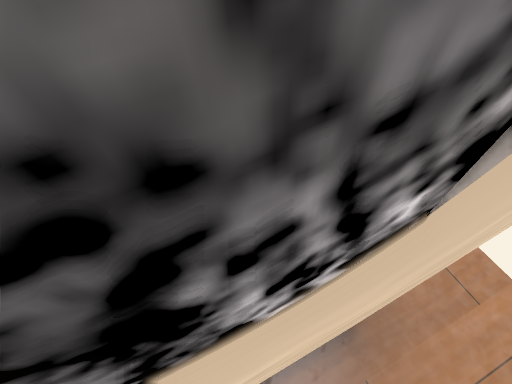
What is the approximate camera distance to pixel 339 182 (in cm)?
13.0

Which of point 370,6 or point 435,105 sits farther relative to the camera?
point 435,105

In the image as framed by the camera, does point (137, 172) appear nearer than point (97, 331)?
Yes

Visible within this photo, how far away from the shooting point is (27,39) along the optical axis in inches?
1.60

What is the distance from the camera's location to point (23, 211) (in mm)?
62

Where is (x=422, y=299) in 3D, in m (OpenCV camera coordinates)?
(0.540, 0.349, 0.886)

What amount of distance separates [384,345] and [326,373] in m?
0.196

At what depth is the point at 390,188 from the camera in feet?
0.562

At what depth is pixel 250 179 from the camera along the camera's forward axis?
0.094 meters

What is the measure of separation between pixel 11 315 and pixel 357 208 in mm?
168

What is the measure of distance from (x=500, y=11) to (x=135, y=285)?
0.535ft

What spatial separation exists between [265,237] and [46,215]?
0.304ft

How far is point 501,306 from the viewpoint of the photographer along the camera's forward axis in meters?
0.859

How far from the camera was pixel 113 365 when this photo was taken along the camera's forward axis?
18.2cm

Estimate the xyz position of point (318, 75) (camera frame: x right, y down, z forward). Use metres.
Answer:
(0.017, -0.031, 0.073)

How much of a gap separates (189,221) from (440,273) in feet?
3.568

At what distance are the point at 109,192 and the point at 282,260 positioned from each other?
131mm

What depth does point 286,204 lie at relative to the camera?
0.121 metres

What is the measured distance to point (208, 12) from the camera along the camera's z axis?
4.9 cm

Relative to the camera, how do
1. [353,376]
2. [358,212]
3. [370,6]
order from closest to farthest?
[370,6], [358,212], [353,376]

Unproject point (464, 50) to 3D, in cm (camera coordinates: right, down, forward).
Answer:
(7.3, -4.9, 9.5)

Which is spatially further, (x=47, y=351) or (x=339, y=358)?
(x=339, y=358)

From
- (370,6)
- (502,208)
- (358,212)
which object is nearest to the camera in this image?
(502,208)
